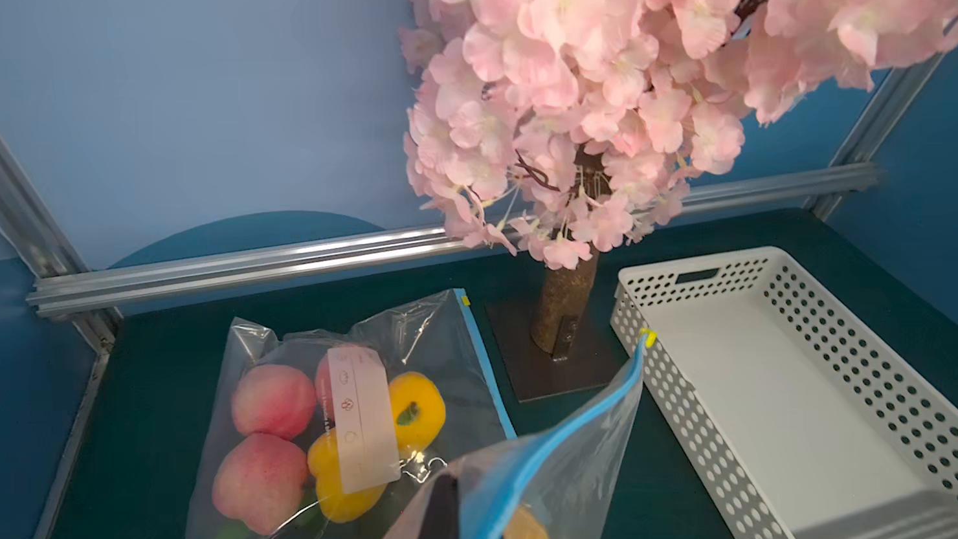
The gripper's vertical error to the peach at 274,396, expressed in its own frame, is 22 cm down.
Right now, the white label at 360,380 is 33 cm from the gripper tips.
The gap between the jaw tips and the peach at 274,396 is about 36 cm.
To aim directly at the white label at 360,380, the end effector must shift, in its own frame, down.
